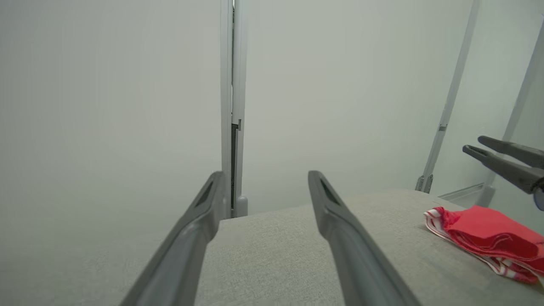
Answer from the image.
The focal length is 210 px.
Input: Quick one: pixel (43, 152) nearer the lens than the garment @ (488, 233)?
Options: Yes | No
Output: No
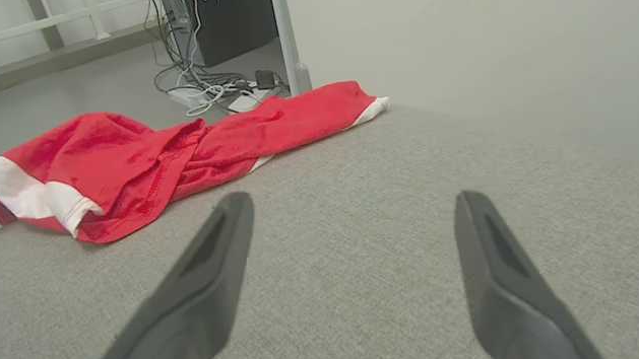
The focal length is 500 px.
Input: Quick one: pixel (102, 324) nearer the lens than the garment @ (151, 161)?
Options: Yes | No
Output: Yes
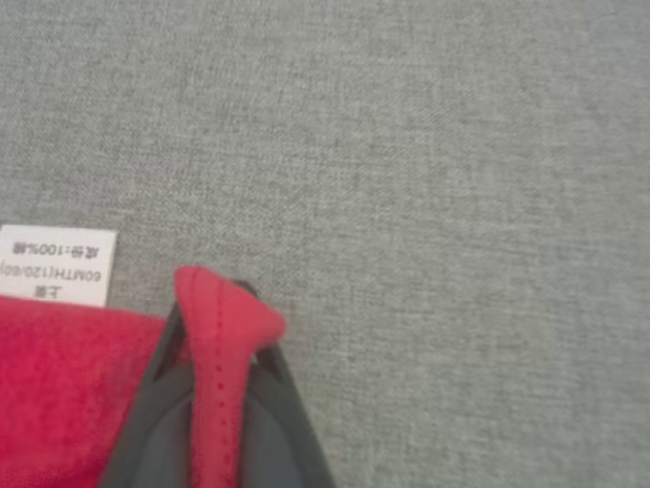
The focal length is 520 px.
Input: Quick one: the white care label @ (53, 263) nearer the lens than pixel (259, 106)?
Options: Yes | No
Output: Yes
